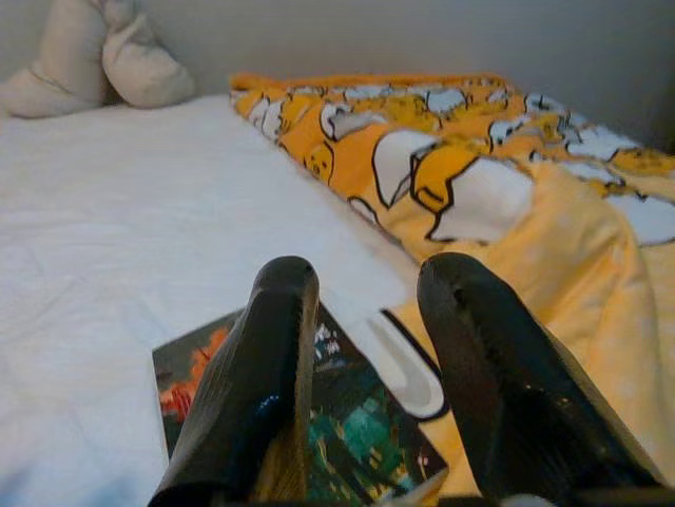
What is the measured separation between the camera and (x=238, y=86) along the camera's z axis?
1.164 m

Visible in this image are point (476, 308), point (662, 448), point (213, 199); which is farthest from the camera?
point (213, 199)

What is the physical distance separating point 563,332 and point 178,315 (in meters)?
0.314

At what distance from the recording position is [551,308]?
0.259 metres

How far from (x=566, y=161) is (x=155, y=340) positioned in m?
0.608

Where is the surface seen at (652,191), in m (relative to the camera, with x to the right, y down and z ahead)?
(0.391, -0.069, 0.523)

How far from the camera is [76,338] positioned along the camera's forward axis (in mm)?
371

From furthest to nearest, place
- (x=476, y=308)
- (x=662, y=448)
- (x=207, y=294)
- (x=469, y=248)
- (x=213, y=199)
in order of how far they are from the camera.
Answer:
(x=213, y=199) > (x=207, y=294) > (x=469, y=248) > (x=662, y=448) > (x=476, y=308)

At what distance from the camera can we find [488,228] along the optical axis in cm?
35.4

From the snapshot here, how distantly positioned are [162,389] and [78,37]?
1060mm

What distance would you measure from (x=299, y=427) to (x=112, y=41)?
124.9 centimetres

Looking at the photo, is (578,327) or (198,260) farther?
(198,260)

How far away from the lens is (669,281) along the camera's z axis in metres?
0.366

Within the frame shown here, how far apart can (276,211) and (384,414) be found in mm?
358

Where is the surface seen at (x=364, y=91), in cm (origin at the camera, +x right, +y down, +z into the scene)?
(6.9, -40.8, 110.7)

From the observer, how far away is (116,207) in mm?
601

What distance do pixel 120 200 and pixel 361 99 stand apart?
62.4cm

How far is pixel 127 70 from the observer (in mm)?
1042

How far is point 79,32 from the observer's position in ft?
3.326

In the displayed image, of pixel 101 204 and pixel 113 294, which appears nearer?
pixel 113 294

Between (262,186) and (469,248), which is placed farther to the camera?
(262,186)

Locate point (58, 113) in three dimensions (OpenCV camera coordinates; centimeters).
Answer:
(-70.6, -33.8, 106.1)

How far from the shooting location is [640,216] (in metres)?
0.468
